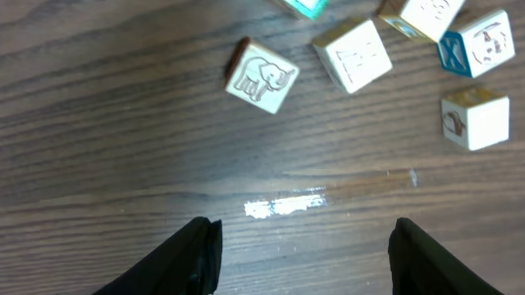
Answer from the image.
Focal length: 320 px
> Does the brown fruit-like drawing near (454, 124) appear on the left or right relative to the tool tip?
right
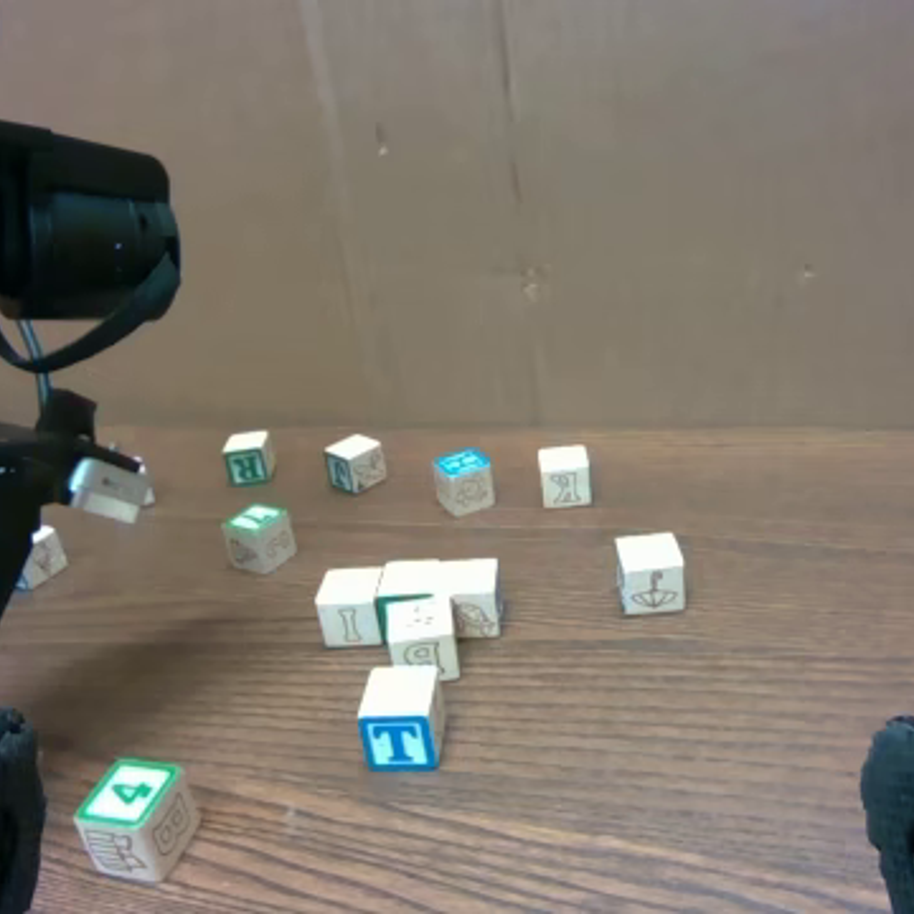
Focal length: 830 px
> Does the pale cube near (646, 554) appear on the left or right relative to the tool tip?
right
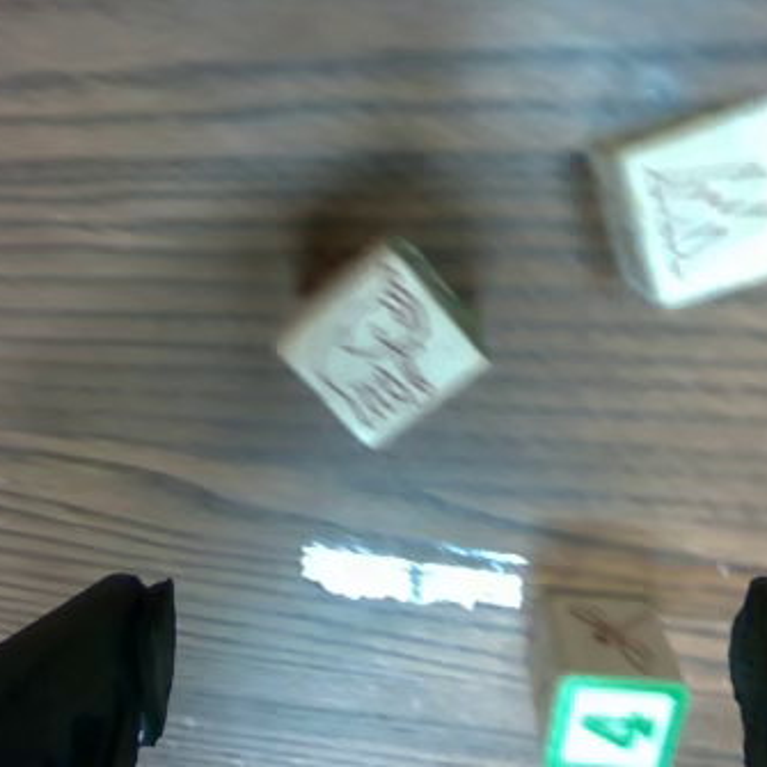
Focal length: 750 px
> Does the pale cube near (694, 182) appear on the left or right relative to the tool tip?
right
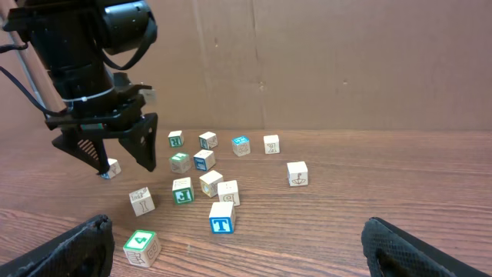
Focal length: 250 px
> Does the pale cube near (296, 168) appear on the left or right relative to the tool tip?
right
